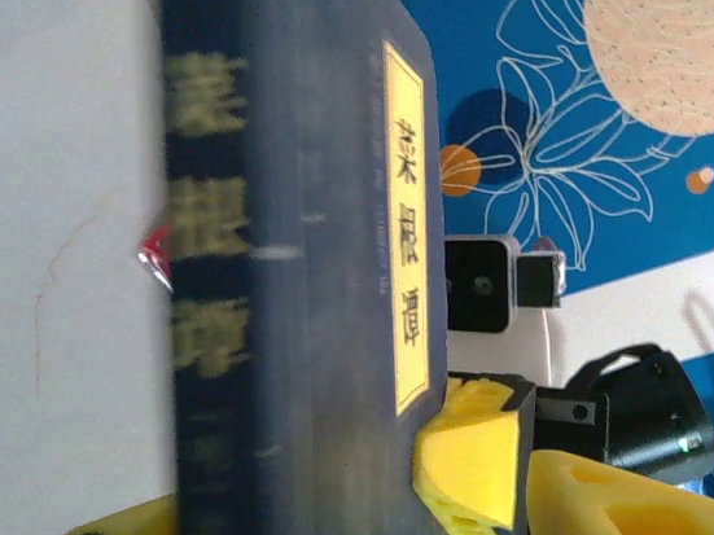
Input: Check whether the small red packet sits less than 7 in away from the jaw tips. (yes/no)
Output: no
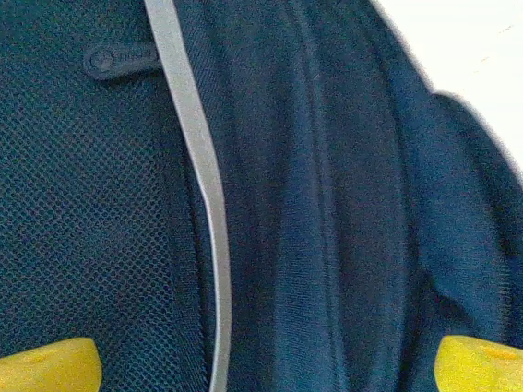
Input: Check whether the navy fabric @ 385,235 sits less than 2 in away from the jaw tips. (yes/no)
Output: no
